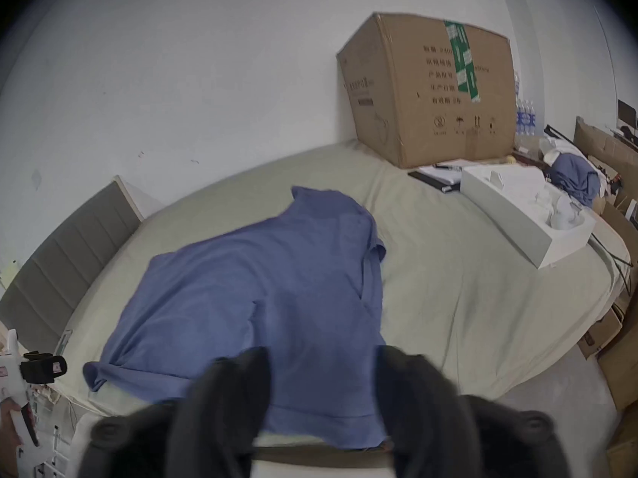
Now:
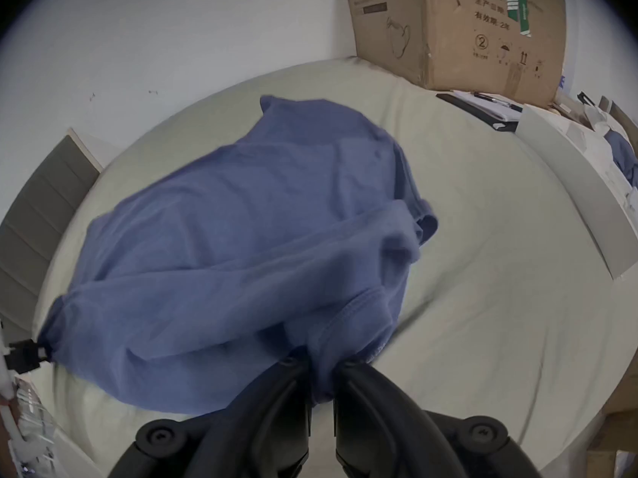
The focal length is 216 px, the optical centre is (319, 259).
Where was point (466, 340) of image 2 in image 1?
[398, 301]
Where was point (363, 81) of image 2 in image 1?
[358, 169]
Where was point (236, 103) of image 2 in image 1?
[269, 184]
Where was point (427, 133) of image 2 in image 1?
[392, 206]
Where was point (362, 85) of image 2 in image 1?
[357, 172]
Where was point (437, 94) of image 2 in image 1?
[408, 173]
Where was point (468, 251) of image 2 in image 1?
[402, 265]
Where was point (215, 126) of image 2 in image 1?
[256, 201]
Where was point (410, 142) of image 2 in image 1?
[379, 214]
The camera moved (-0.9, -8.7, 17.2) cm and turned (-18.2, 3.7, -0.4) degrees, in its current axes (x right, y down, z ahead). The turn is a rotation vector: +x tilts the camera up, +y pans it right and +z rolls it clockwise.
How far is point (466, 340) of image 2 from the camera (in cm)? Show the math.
Same point in image 1: (398, 301)
Lens distortion: too large to triangulate
Depth by eye ≈ 11.7 cm
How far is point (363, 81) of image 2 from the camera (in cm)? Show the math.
Same point in image 1: (358, 169)
Lens distortion: too large to triangulate
Depth by eye ≈ 38.5 cm
